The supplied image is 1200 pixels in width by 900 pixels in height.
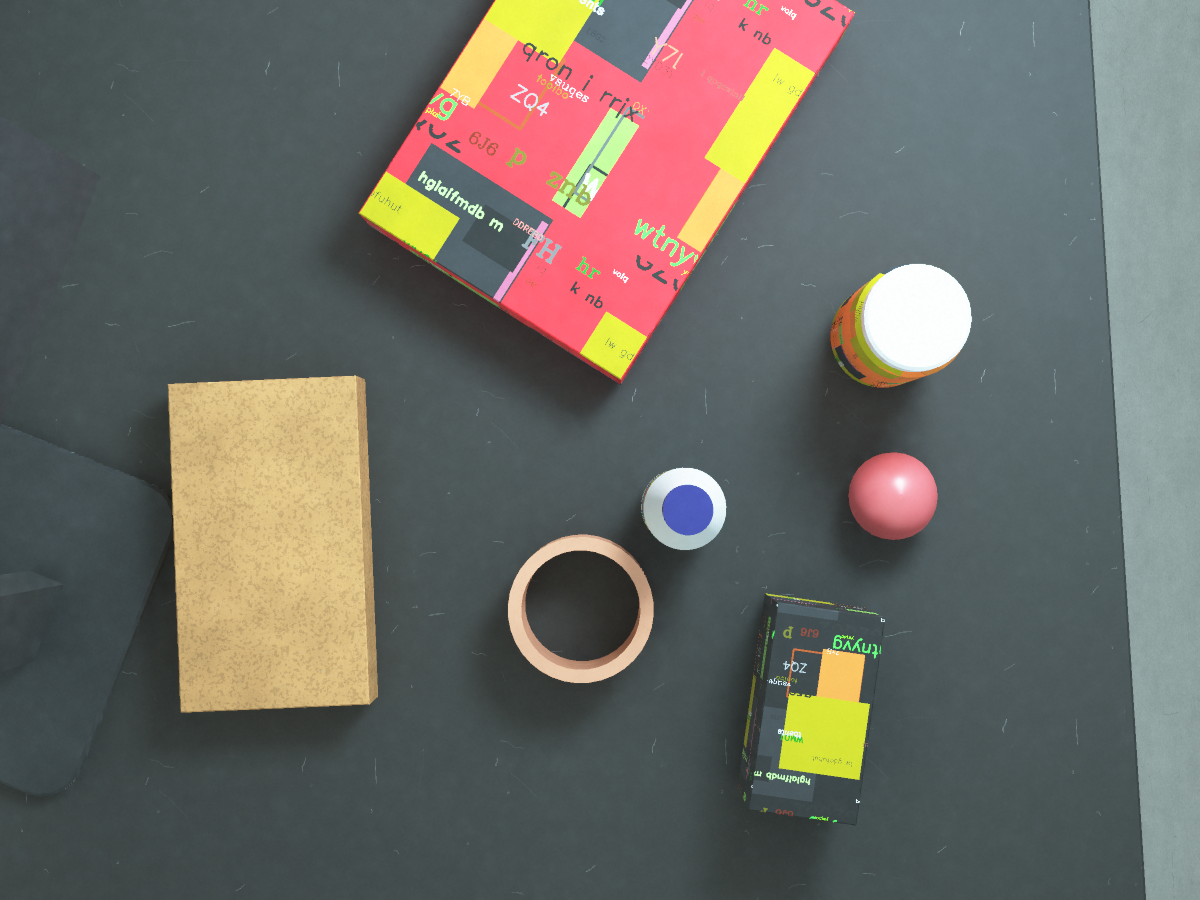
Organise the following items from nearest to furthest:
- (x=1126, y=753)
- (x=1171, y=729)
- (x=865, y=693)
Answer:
(x=865, y=693)
(x=1126, y=753)
(x=1171, y=729)

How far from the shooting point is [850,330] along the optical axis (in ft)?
3.141

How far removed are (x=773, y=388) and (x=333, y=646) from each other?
33.5cm

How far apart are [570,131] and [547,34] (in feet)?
0.210

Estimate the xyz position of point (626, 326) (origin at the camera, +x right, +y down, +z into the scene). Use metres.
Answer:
(0.017, -0.079, 0.996)

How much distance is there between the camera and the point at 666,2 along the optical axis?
1000 mm

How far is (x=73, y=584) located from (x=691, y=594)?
16.13 inches

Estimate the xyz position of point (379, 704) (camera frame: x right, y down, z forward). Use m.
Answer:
(-0.147, 0.170, 1.044)

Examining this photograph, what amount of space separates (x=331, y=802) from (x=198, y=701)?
0.375 ft

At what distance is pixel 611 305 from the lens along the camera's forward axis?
996 millimetres

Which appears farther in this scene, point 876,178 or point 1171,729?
point 1171,729

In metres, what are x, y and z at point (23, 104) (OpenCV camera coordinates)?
(-0.388, -0.232, 1.054)

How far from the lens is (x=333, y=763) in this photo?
1044 millimetres

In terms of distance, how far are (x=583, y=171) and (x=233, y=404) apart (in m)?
0.270

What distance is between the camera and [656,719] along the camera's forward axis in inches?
41.07

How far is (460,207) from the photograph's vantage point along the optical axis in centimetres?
99.8

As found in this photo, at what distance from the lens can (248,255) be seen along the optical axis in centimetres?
105.1

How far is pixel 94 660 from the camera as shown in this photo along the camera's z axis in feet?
3.399

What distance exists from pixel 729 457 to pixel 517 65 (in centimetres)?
29.0

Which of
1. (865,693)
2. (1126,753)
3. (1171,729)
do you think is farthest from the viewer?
(1171,729)

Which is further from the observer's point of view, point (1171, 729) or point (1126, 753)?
point (1171, 729)

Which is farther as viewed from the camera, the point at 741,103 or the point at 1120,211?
the point at 1120,211

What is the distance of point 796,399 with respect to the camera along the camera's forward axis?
1047 mm
